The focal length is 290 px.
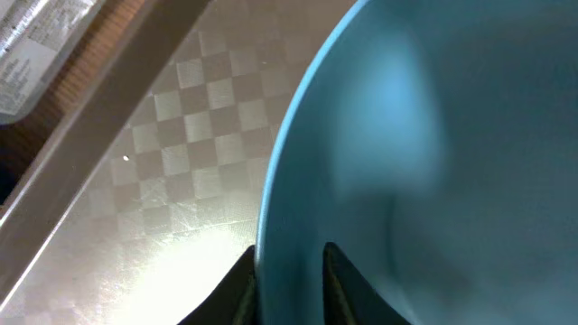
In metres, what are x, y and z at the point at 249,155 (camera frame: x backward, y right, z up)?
(-0.127, -0.016, 0.002)

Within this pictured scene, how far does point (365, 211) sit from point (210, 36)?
0.100m

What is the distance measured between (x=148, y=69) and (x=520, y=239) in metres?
0.165

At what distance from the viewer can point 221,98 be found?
129 millimetres

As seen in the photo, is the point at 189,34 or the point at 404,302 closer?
the point at 404,302

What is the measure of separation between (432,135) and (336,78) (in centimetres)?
4.6

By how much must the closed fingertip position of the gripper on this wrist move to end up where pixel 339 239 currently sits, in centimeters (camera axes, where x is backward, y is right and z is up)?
(-0.5, 1.8, 0.8)

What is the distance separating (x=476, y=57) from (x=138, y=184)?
0.473ft

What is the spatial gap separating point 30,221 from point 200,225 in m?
0.074

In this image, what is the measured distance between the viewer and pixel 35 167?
119 millimetres

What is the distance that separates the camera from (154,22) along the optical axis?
4.80 inches

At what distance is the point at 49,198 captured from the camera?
12.7 centimetres

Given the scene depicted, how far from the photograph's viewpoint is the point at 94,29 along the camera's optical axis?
136 millimetres

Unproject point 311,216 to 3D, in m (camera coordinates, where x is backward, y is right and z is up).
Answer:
(-0.093, 0.008, -0.017)

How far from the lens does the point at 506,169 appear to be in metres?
0.110

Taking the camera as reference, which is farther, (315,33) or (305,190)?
(315,33)

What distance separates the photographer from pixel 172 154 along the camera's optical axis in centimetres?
13.0

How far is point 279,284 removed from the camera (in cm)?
8.0

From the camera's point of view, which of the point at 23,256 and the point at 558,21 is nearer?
the point at 558,21

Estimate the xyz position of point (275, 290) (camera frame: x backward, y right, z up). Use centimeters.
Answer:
(-7.8, -0.3, -3.5)

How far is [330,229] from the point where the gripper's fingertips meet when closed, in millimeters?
19

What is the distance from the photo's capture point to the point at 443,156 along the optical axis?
0.361 feet

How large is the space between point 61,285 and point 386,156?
0.150 metres

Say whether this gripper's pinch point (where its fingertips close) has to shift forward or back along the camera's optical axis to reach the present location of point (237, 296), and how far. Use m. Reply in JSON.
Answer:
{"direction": "back", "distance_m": 0.029}

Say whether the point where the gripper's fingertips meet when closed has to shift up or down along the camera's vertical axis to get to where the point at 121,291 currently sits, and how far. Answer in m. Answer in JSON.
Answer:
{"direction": "down", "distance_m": 0.022}
